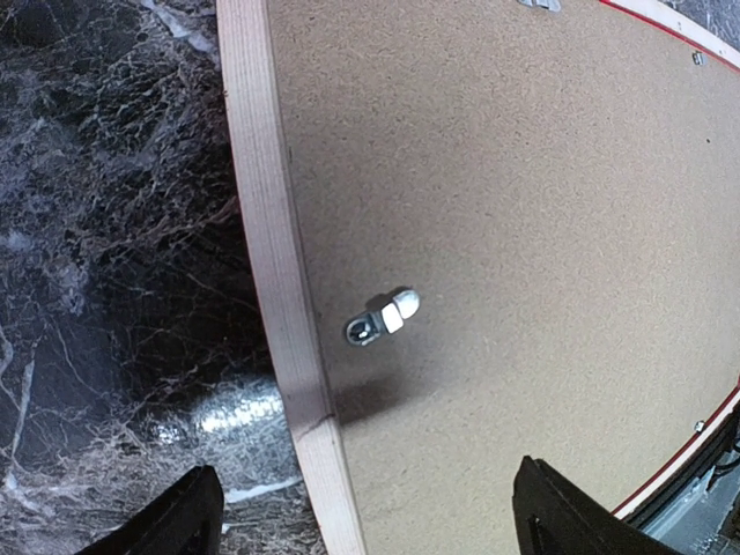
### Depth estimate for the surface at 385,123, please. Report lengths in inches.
4.7 in.

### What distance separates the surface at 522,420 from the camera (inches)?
6.2 in.

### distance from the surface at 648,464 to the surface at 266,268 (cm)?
29.8 cm.

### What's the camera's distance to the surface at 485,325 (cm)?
14.2 cm.

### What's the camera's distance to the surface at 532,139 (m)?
0.139 m.

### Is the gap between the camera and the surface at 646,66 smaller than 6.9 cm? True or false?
False.

